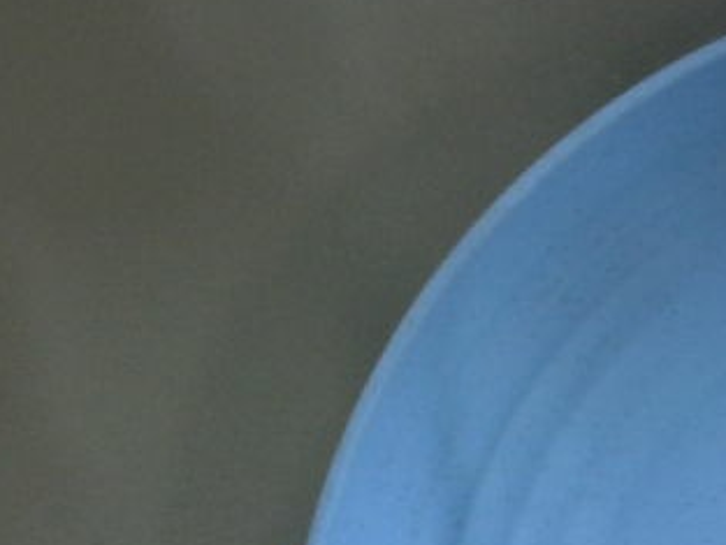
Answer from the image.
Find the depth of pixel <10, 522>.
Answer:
7.6 inches
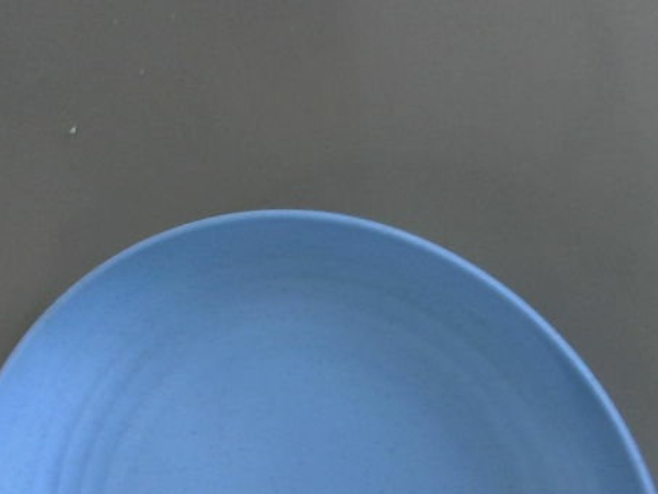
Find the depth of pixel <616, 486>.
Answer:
7.6 inches
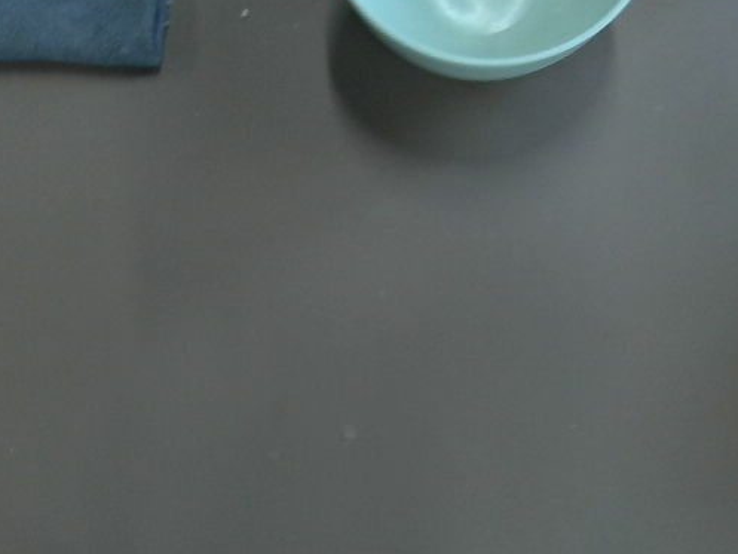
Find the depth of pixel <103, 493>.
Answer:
12.4 inches
